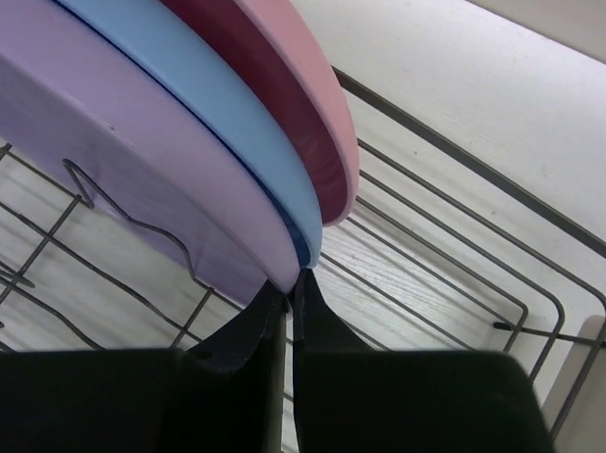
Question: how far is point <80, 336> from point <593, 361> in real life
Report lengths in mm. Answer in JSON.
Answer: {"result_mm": 318}

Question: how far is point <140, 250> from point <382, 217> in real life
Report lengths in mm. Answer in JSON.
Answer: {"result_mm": 177}

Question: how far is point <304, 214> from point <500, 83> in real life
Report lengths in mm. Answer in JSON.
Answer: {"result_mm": 274}

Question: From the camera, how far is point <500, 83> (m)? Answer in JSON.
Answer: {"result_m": 0.311}

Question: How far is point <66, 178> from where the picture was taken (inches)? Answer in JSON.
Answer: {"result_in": 8.4}

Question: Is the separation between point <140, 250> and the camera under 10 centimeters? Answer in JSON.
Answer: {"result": false}

